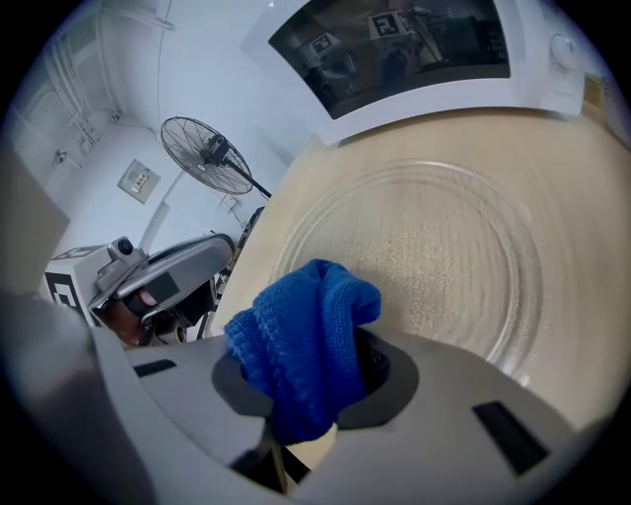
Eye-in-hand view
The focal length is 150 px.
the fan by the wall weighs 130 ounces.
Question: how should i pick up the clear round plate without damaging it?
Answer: hold it firmly by the rim and set it down gently, since it looks like glass and could crack or slip.

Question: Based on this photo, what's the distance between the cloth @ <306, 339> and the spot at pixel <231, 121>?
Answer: About 167.9 centimeters.

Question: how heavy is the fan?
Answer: the fan weighs 130 ounces.

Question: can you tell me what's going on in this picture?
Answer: a gripper is holding a bunched-up blue cloth over a light wooden table, next to a clear round plate and a white appliance with a dark window.

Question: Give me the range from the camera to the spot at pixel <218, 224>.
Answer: Close to 221.0 centimeters.

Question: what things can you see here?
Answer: a cloth, a clear round plate, a microwave-like appliance, a fan, a table and gripper jaws

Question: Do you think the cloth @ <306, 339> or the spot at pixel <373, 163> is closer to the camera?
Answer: Pretty sure it's the cloth @ <306, 339>.

